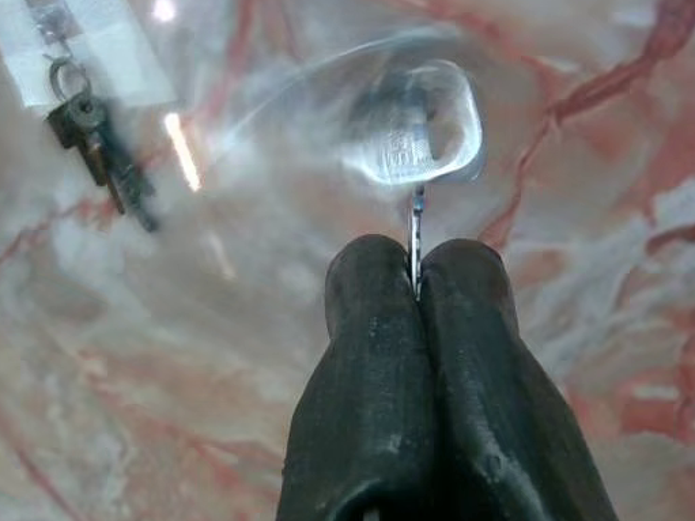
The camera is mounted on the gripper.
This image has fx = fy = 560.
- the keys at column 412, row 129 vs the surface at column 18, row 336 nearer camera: keys at column 412, row 129
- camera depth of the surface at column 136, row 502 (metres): 0.525
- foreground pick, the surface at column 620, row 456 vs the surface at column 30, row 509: surface at column 620, row 456
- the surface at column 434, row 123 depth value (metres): 0.261
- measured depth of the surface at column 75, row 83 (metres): 0.306
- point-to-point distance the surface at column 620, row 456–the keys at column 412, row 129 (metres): 0.239
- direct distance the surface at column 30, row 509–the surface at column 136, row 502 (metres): 0.155
